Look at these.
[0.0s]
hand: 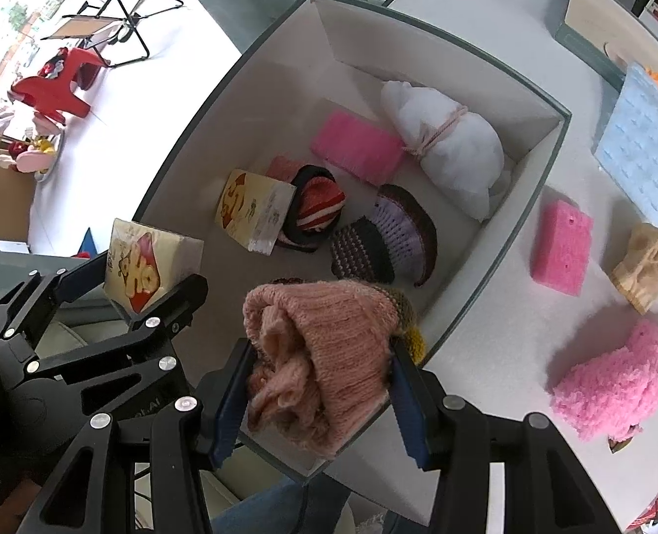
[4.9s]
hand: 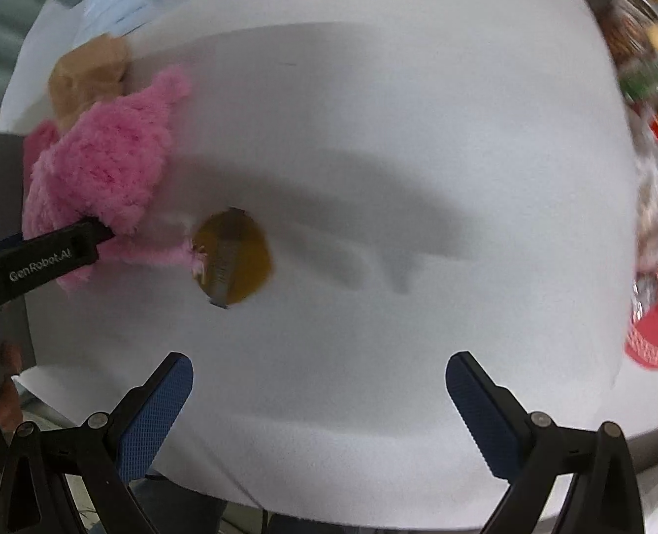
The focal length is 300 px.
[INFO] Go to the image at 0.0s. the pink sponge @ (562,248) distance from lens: 191 millimetres
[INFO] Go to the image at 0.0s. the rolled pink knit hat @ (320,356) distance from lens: 94 millimetres
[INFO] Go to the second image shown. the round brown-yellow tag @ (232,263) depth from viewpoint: 164 millimetres
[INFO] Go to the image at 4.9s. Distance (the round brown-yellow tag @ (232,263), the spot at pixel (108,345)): 139 millimetres
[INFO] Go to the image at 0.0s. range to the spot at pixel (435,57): 161 millimetres
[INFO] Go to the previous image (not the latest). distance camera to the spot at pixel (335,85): 250 millimetres
